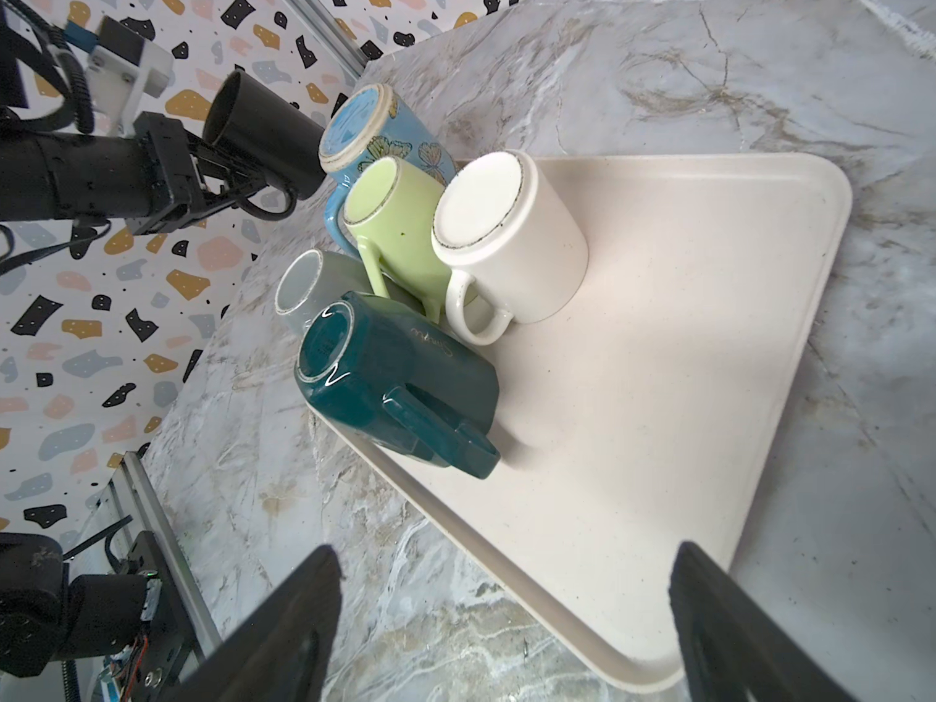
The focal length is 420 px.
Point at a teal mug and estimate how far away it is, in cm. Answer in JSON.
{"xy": [385, 373], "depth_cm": 22.1}
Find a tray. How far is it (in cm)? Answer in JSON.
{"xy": [644, 386], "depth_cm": 23.6}
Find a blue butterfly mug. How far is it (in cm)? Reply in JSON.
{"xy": [376, 129], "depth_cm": 31.6}
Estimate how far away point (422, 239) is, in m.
0.297
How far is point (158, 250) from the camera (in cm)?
62.6
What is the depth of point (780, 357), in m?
0.205
